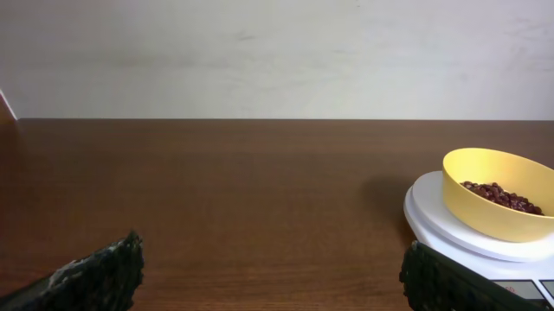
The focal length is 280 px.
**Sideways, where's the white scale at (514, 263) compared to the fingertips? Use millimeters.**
That's 227 millimeters right.

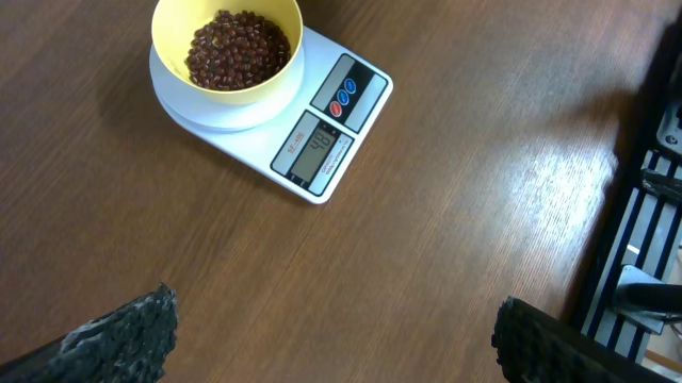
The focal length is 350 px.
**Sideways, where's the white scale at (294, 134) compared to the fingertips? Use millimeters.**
That's 44 millimeters left.

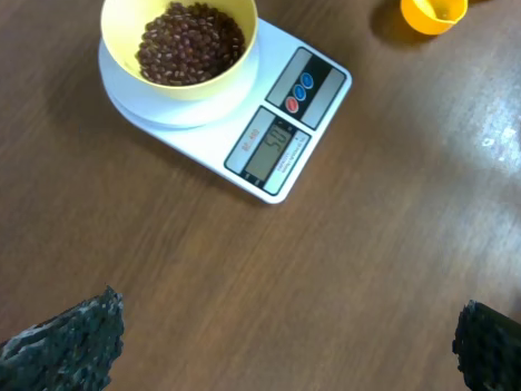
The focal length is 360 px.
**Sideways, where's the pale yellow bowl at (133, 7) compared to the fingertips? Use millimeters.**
That's 135 millimeters left.

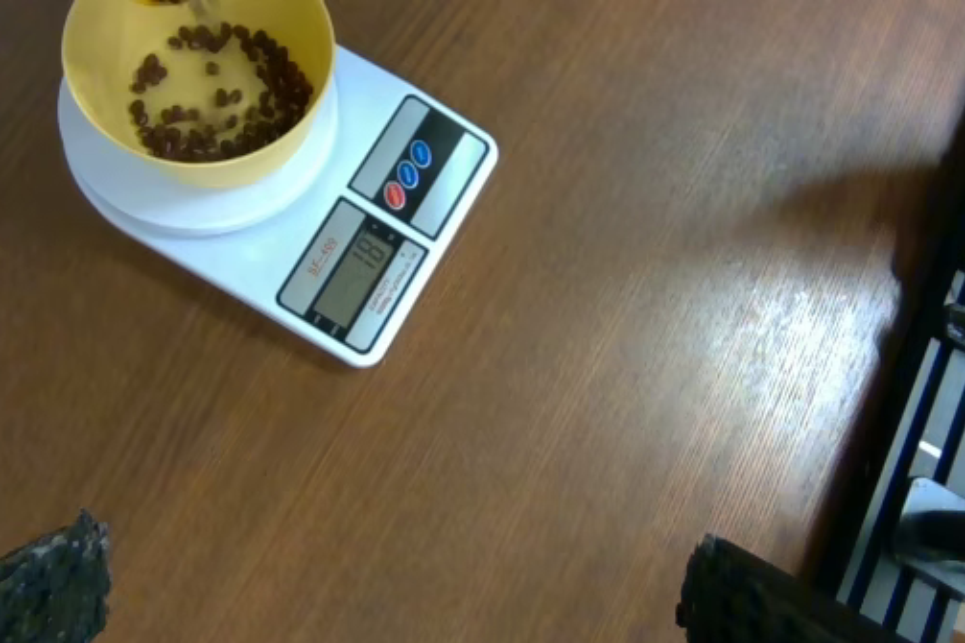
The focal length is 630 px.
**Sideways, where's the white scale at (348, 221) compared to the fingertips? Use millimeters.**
That's 30 millimeters left.

